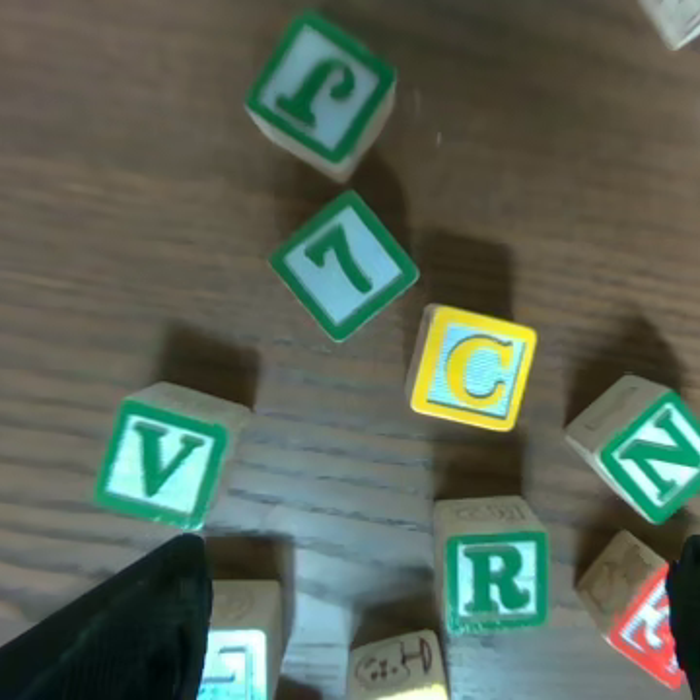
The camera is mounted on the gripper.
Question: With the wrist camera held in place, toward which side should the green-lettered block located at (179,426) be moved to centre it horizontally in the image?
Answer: right

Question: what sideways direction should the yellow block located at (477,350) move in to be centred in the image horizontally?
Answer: left

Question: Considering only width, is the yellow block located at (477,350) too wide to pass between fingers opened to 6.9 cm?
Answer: no

